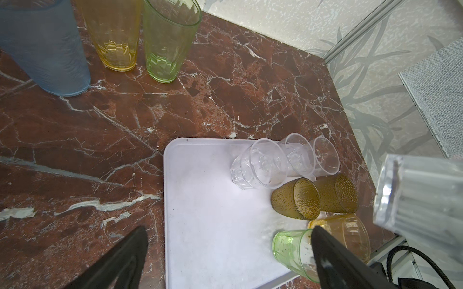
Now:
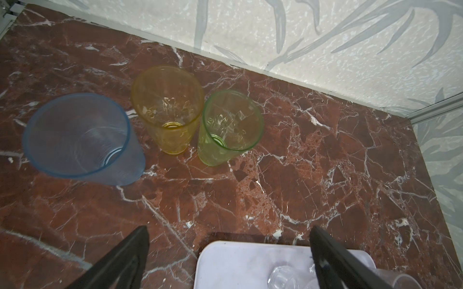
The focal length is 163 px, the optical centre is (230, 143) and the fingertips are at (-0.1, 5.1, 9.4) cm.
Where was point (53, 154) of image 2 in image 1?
out of view
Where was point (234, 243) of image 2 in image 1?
[196, 140]
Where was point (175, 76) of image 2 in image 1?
out of view
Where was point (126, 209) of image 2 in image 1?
[77, 118]
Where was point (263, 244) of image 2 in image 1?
[222, 139]
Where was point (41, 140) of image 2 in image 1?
out of view
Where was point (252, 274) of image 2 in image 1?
[216, 164]
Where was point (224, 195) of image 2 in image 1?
[180, 107]
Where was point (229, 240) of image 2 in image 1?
[190, 137]
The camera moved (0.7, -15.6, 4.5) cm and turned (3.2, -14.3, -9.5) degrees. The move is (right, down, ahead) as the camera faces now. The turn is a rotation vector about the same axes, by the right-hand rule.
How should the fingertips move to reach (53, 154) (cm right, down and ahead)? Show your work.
Same point in image 1: out of view, so can't triangulate
Depth by eye ≈ 16.2 cm
Right of the camera = (x - centre x) * depth / focal length = (53 - 230) * 16.2 / 163 = -17.6 cm
Down from the camera = (y - centre y) * depth / focal length = (154 - 143) * 16.2 / 163 = 1.1 cm
From the fingertips = (right, down, depth) - fingertips = (-17.6, 1.1, 16.2) - (-0.1, 5.1, 9.4) = (-17.5, -4.0, 6.8) cm
Between the fingers? no
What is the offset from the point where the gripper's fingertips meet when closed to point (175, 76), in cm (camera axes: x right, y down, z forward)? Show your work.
Same point in image 1: out of view, so can't triangulate
Depth by eye ≈ 21.8 cm
Right of the camera ≈ -7.4 cm
Down from the camera ≈ -8.4 cm
From the fingertips = (right, down, depth) - fingertips = (-7.4, -8.4, 21.8) - (-0.1, 5.1, 9.4) = (-7.3, -13.5, 12.4) cm
Between the fingers? no
